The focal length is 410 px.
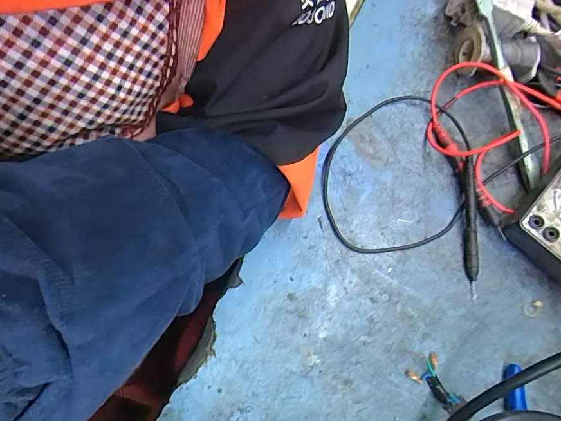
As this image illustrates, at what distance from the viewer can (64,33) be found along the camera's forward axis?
0.154 metres

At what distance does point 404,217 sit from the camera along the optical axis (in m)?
0.338

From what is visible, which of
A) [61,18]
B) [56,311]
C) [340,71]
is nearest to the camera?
[56,311]

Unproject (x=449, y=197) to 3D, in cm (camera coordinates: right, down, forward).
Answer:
(14.3, -1.1, 34.5)

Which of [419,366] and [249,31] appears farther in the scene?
[419,366]

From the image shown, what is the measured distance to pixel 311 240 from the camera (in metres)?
0.322

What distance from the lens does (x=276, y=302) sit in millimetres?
307

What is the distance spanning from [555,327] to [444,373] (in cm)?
10.4

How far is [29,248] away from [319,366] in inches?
9.02

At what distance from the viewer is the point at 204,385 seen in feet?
0.922

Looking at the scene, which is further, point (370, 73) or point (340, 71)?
point (370, 73)

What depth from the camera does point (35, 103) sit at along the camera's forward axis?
0.552 feet

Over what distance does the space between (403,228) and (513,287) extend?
0.328 ft

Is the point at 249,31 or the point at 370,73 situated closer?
the point at 249,31

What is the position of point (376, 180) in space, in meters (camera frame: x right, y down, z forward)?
(0.082, -0.025, 0.345)

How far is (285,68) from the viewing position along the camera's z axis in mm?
238

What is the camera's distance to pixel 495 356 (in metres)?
0.313

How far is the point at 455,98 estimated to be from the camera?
1.188ft

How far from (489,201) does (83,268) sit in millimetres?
315

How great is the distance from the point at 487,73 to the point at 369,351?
25.6 cm

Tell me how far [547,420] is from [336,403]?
0.132 metres

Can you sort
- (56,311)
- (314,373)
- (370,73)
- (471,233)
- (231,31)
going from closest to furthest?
(56,311) < (231,31) < (314,373) < (471,233) < (370,73)

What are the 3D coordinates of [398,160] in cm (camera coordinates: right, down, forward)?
(10.1, -4.3, 34.9)
